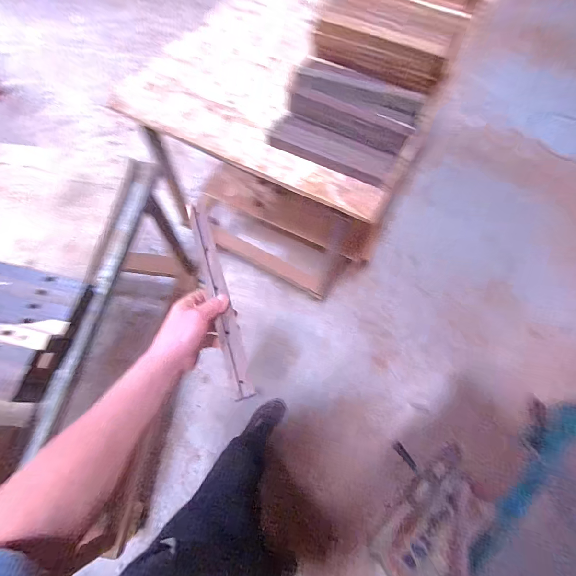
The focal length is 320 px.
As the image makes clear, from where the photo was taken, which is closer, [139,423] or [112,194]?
[139,423]

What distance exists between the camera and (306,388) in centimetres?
132.2

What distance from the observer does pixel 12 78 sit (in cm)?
187.4

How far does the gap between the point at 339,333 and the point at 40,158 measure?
44.96 inches

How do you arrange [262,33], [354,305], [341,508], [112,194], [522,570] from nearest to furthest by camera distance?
[522,570] → [112,194] → [262,33] → [341,508] → [354,305]

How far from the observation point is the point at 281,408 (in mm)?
1244

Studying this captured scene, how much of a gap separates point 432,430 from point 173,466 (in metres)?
0.969

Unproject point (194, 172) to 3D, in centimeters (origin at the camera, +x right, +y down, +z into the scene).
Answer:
(-43.5, -53.8, 147.2)

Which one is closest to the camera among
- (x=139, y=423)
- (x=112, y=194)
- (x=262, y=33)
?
(x=139, y=423)

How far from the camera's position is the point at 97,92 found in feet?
6.482

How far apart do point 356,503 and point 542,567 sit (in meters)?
0.720

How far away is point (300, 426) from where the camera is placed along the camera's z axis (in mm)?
1274

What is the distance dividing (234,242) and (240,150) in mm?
716

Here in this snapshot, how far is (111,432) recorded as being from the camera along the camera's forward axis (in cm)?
34.5

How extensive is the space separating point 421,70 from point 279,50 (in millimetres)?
442

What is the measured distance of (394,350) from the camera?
1320mm

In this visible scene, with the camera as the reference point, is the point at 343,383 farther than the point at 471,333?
No

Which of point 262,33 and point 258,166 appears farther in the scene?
point 262,33

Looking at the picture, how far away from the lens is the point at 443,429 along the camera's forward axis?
120.1cm

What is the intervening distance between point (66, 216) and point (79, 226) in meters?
0.048

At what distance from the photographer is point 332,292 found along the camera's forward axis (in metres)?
1.365

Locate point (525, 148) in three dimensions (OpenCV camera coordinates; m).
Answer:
(1.339, -0.785, 1.777)

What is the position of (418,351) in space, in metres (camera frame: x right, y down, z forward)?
(0.562, 0.273, 1.356)
